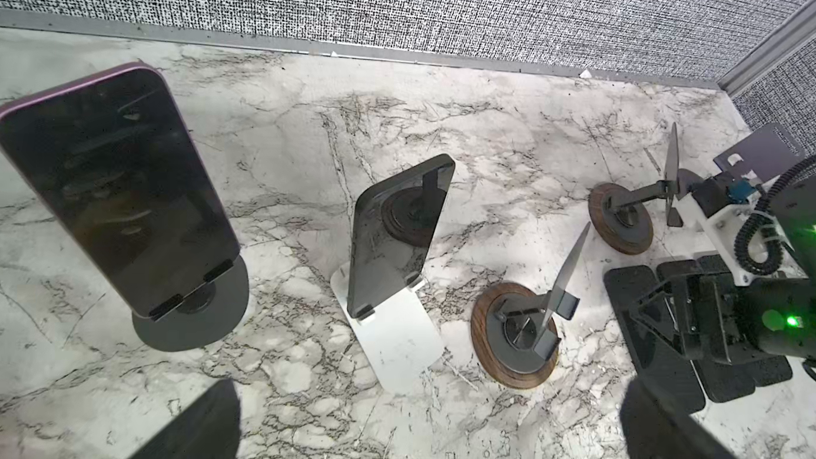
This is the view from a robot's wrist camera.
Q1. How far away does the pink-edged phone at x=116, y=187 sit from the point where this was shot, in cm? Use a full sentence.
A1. Seen from the camera, the pink-edged phone at x=116, y=187 lies at a depth of 21.1 centimetres.

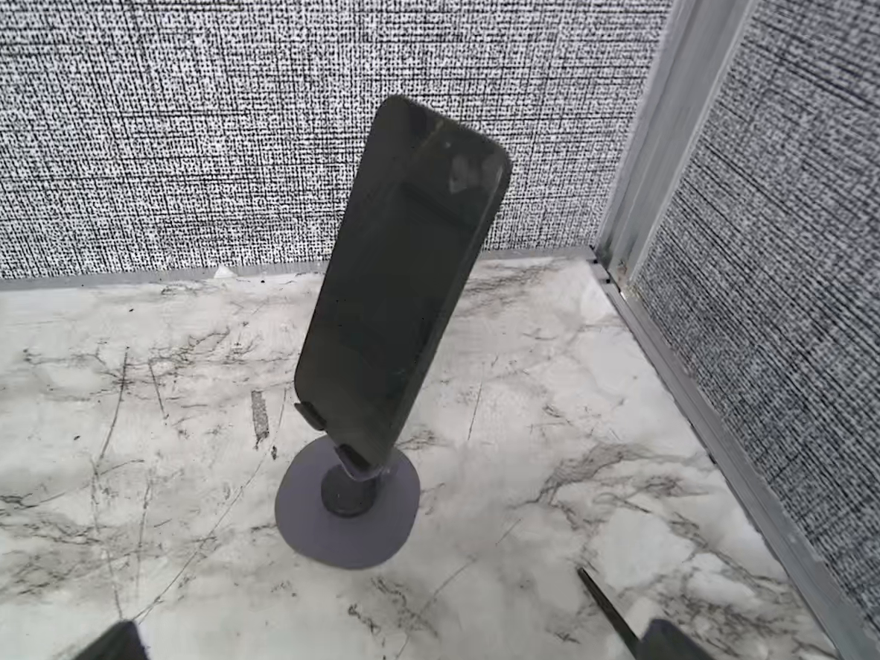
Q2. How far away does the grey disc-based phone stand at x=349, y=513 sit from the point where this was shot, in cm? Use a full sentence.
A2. Seen from the camera, the grey disc-based phone stand at x=349, y=513 lies at a depth of 28.3 centimetres.

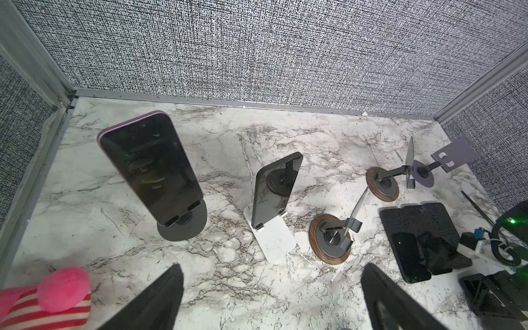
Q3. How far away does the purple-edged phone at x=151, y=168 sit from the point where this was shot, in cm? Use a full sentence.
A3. Seen from the camera, the purple-edged phone at x=151, y=168 lies at a depth of 22.3 centimetres.

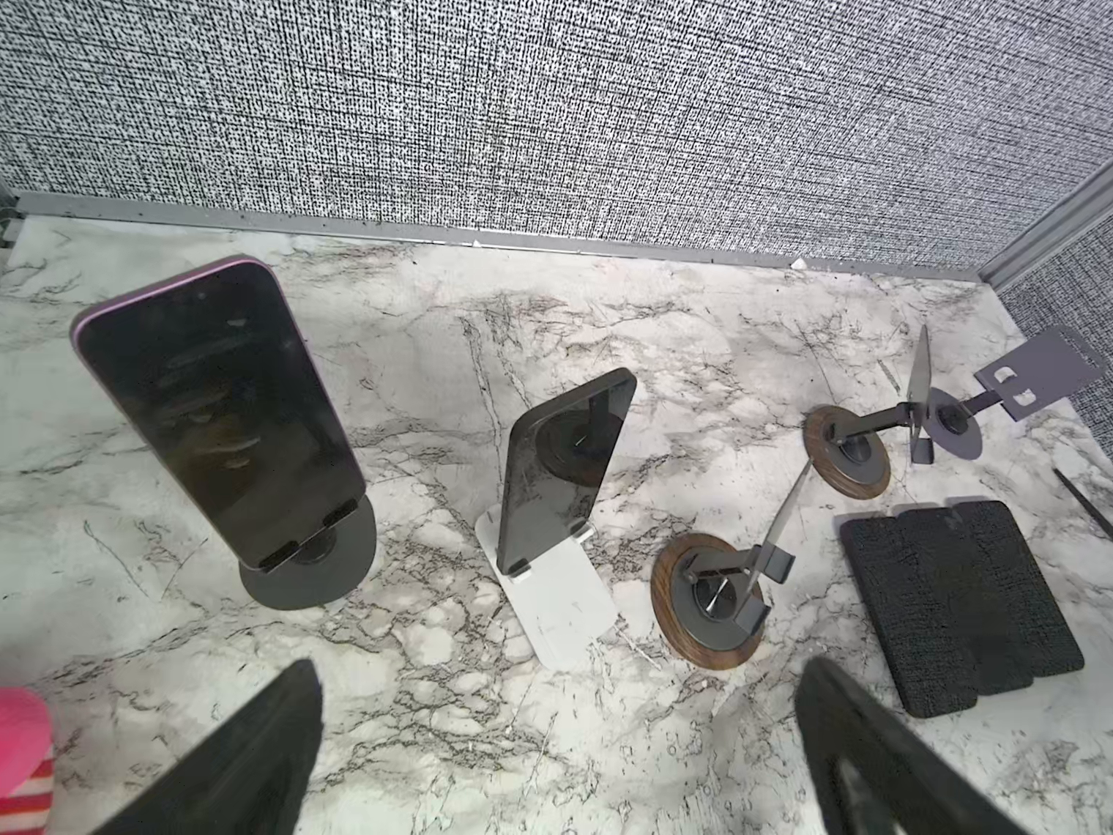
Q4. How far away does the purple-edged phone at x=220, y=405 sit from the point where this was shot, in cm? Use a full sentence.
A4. Seen from the camera, the purple-edged phone at x=220, y=405 lies at a depth of 21.4 centimetres.

